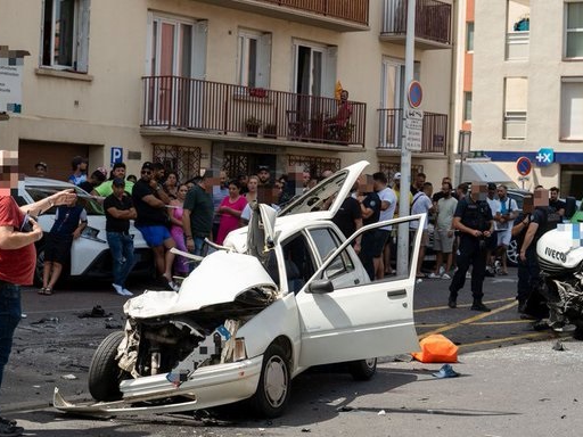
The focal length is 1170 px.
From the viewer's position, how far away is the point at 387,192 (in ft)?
65.5

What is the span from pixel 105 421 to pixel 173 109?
52.7 ft

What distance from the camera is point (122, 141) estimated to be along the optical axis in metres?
23.6

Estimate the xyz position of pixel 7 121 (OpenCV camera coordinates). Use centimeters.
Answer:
(-515, -177, 2112)

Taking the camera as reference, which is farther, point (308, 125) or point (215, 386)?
point (308, 125)

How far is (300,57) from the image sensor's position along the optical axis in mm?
28797

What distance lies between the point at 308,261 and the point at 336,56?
2027 cm

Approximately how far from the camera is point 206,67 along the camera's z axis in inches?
1007

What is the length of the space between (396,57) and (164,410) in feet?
80.6

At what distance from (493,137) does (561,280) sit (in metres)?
33.2

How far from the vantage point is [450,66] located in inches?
1362

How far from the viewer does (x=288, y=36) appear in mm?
27977

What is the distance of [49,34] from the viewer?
22.2 metres

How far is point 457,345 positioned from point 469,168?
2670cm

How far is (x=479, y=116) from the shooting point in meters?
46.8

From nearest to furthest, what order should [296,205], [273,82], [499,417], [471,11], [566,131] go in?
1. [499,417]
2. [296,205]
3. [273,82]
4. [566,131]
5. [471,11]

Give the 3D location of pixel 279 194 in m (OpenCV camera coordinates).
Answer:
(-0.19, -0.38, 18.38)

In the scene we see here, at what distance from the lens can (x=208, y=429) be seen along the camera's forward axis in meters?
8.38

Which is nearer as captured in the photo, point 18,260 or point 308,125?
point 18,260

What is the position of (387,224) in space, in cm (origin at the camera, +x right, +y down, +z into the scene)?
(79, 5, 961)

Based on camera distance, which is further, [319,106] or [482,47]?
[482,47]

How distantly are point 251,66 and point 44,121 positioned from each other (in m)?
6.60

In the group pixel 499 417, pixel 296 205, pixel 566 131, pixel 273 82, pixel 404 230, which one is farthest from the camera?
pixel 566 131
